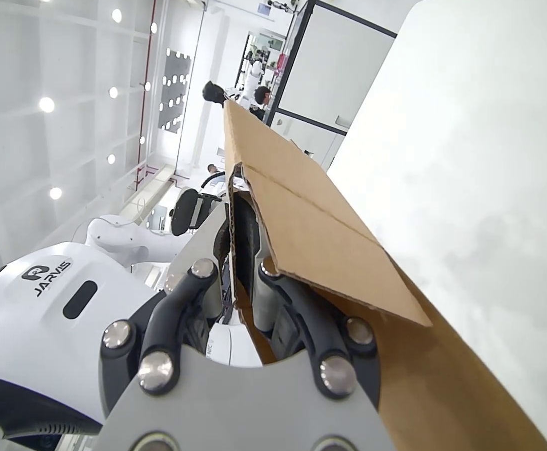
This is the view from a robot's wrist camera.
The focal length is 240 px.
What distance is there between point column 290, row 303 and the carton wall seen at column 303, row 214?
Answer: Approx. 46 mm
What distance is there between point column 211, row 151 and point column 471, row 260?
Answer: Approx. 6369 mm
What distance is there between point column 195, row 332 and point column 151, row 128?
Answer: Approx. 7020 mm
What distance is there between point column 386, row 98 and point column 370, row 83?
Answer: Approx. 349 mm
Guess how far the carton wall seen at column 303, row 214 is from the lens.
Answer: Approx. 114 mm
